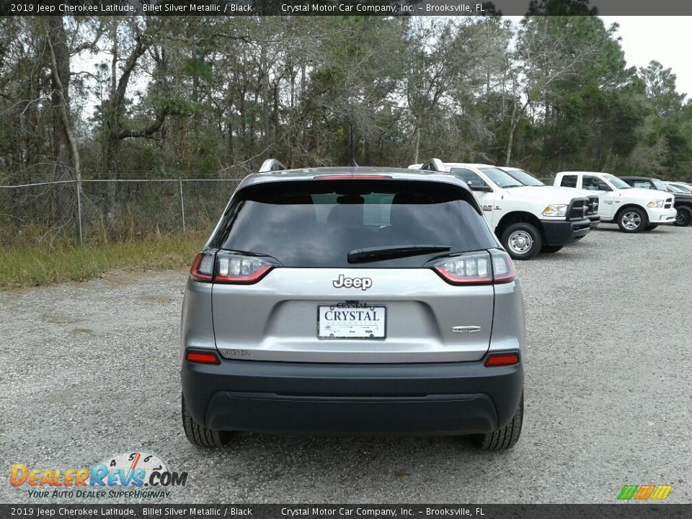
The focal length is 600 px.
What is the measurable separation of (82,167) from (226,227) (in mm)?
16684

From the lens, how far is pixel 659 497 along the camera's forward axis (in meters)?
3.13

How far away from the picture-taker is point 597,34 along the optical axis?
165 feet

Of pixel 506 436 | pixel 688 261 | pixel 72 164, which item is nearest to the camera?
pixel 506 436

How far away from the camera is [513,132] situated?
44844 mm

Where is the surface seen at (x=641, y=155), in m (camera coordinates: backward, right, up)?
(-48.19, 23.84, 8.41)

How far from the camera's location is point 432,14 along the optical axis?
107ft

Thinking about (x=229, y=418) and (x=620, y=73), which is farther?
(x=620, y=73)

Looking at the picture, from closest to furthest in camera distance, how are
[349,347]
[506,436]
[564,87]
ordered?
[349,347] → [506,436] → [564,87]

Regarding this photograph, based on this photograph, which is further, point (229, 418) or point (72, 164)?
point (72, 164)

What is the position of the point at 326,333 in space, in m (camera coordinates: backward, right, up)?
(-2.92, -0.10, -0.36)

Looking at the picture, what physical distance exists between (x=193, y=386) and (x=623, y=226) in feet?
59.2

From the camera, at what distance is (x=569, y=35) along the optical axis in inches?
1854

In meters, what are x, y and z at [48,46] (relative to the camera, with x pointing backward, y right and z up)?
(-14.18, -7.07, 5.06)

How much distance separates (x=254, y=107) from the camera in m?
27.2

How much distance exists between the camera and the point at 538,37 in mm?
43344

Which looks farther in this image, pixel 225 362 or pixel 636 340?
pixel 636 340

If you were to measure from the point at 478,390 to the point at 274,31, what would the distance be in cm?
1448

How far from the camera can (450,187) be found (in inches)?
129

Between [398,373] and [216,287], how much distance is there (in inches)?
39.0

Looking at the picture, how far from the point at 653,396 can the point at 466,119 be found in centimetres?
3108

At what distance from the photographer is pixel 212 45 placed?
52.2ft

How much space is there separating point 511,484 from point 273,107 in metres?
25.3
